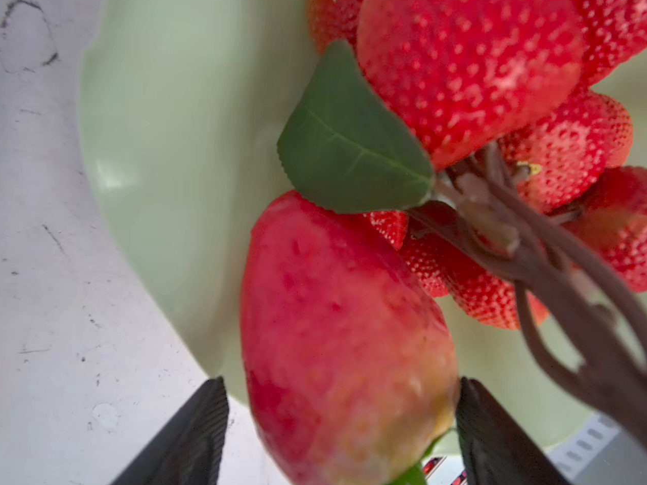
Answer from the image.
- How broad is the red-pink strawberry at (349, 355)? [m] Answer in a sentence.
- The red-pink strawberry at (349, 355) measures 0.050 m across.
